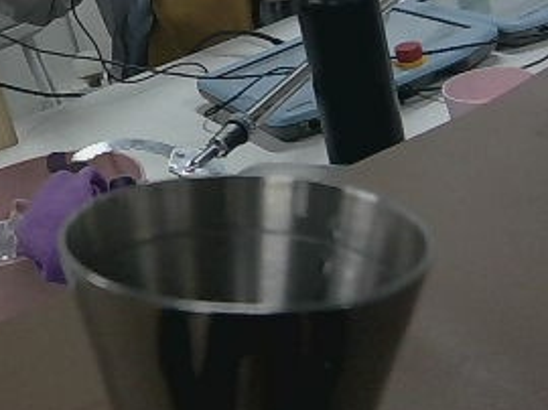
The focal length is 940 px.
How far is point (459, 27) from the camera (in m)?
1.093
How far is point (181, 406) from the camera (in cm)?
12.0
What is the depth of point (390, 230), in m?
0.146
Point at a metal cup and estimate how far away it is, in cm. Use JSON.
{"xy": [317, 275], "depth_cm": 15.3}
